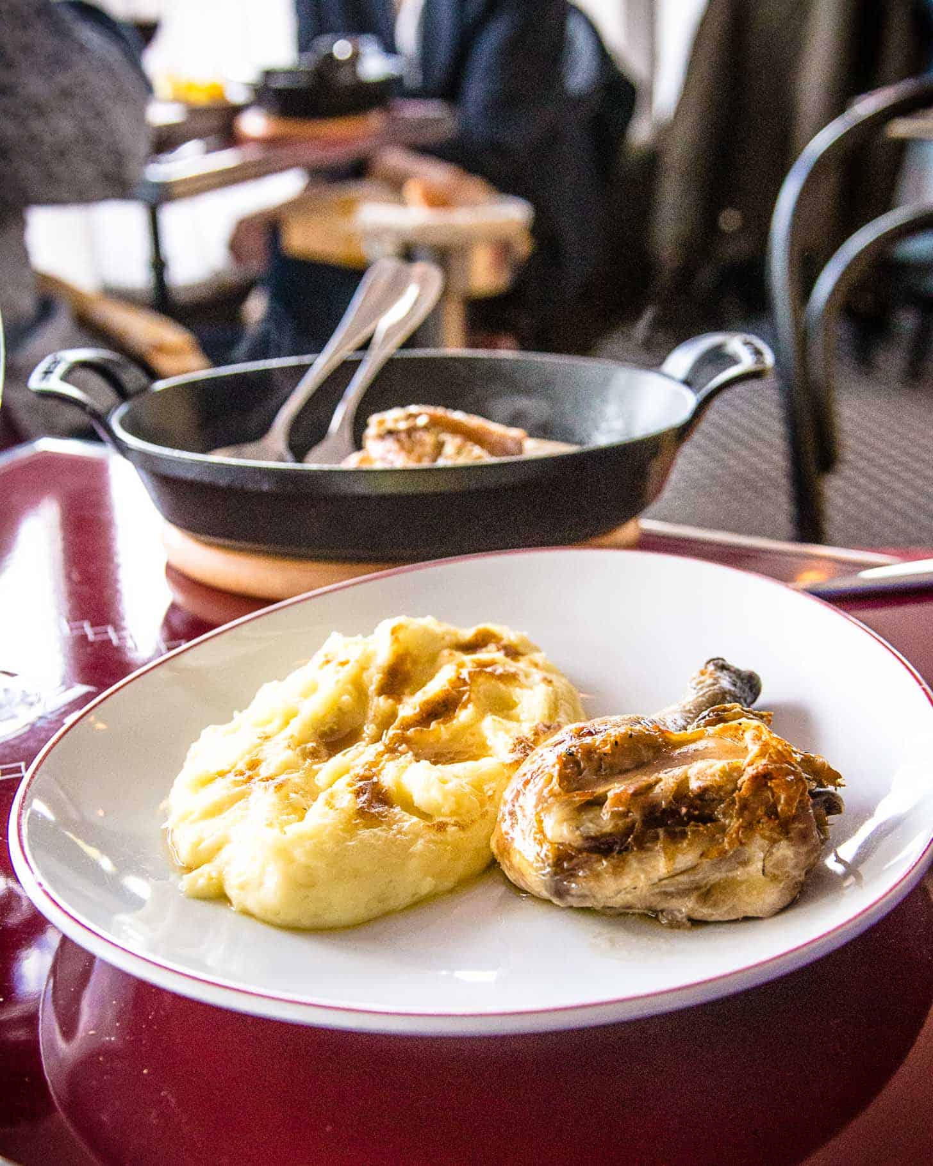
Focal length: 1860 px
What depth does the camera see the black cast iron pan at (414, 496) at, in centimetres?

~71 cm.

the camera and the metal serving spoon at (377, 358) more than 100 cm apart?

No.

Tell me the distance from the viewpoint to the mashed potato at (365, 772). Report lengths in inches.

~23 in.

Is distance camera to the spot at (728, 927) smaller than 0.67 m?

Yes.

